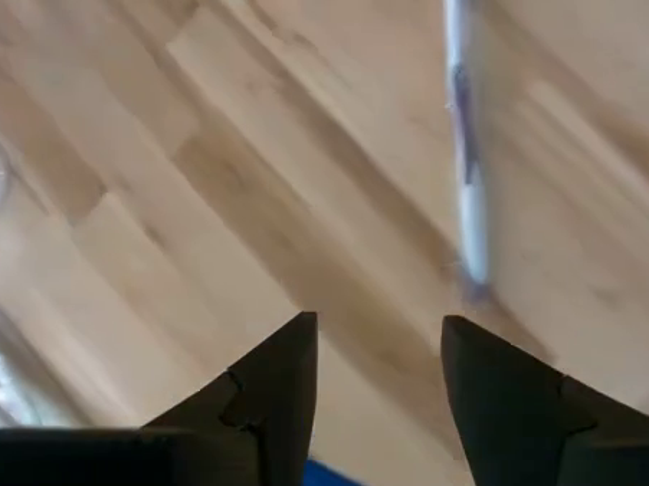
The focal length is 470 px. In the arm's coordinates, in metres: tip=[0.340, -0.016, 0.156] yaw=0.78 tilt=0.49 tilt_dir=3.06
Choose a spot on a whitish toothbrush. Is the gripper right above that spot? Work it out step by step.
Whitish toothbrush: pixel (461, 160)
Spot straight below the gripper: (452, 302)
Offset right in the image ≈ 0.006 m
Offset up in the image ≈ 0.076 m
Image right, in the arm's axes = (cos(yaw), sin(yaw)) = (cos(0.78), sin(0.78)) = (0.711, 0.703)
Image up, in the arm's axes = (-sin(yaw), cos(yaw)) = (-0.703, 0.711)
Move = offset right * image right + offset up * image up = 0.006 * (0.711, 0.703) + 0.076 * (-0.703, 0.711) = (-0.049, 0.058) m
Target = tip + move = (0.340, -0.016) + (-0.049, 0.058) = (0.291, 0.042) m
Distance to move = sqrt((-0.049)^2 + 0.058^2) = 0.076 m
Lined up (within 0.02 m)? 0.076 >= 0.02, so no
